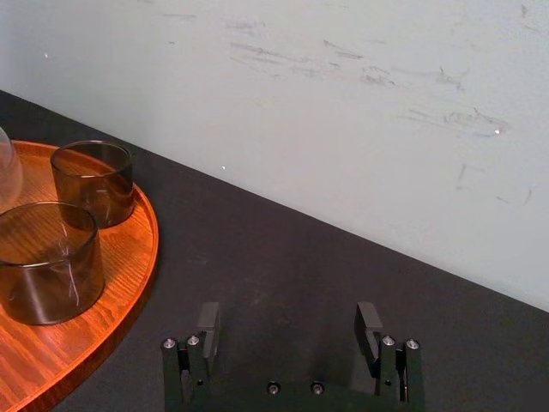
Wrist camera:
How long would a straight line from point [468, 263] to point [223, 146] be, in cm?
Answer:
That's roughly 32.5 cm.
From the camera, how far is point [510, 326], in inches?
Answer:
That's 13.2 in.
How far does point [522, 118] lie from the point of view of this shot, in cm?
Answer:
About 30.1 cm from the camera.
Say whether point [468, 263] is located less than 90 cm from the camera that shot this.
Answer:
Yes.
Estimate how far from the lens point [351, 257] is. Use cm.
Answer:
About 37.3 cm.
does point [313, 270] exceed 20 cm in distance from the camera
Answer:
Yes.
